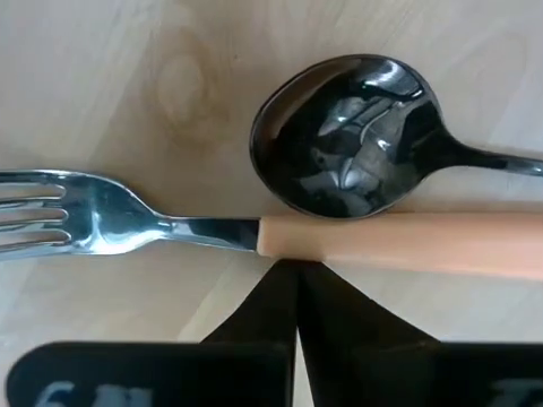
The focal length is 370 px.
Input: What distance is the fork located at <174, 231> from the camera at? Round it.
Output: 10 centimetres
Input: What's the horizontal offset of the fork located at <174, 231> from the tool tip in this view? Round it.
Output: 3 centimetres to the left
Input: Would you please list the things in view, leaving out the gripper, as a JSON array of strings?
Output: ["fork", "spoon", "wooden surface"]
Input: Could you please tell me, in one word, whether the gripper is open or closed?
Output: Closed
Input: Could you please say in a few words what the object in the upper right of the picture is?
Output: A shiny black spoon
